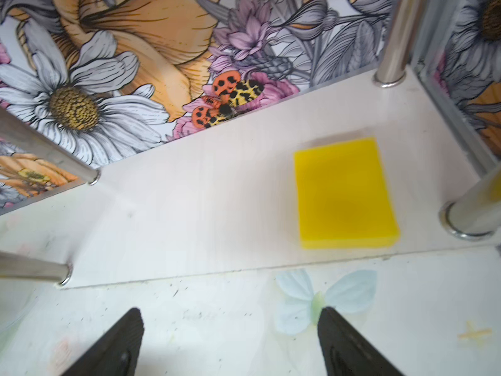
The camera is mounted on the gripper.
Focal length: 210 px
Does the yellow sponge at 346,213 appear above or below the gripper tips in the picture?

above

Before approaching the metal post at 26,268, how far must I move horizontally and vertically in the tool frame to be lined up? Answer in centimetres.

left by 26.3 / down by 10.8

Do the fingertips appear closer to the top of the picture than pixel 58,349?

yes

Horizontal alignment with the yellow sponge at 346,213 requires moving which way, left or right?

right

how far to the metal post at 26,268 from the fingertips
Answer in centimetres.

31.6

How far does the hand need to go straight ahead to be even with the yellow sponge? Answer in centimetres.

8.7

